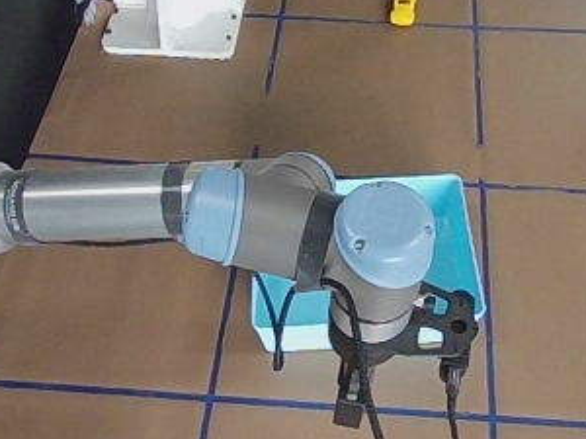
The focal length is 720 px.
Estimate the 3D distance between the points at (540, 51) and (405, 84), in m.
0.286
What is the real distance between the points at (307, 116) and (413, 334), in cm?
74.7
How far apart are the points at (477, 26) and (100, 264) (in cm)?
85.8
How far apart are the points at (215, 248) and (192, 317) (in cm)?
56.9
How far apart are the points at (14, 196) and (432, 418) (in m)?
0.618
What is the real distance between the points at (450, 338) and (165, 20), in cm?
99.5
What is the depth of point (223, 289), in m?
1.120
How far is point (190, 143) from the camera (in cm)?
128.8
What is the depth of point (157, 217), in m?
0.693
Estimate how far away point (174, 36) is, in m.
1.423
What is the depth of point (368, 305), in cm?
57.3
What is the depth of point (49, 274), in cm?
113.8
